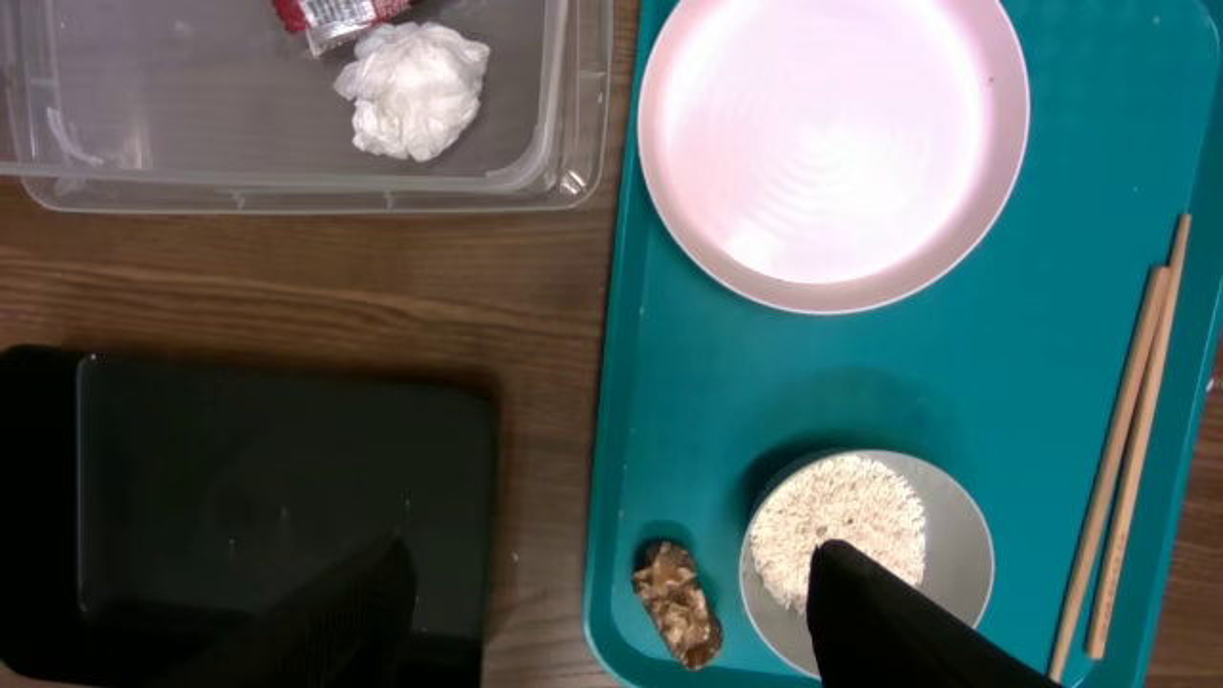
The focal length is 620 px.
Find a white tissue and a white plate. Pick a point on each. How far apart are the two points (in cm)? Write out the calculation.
White tissue: pixel (413, 77), depth ≈ 29.3 cm
White plate: pixel (834, 113), depth ≈ 31.7 cm
Offset in the image plane ≈ 20.8 cm
Depth offset = 31.7 − 29.3 = 2.4 cm
Distance = √(offset in the image plane² + depth offset²) = √(20.8² + 2.4²) = 20.9 cm
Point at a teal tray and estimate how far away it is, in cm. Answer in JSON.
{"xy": [965, 379], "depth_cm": 33.0}
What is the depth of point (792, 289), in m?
0.32
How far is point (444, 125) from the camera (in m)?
0.30
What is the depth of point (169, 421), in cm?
35.9
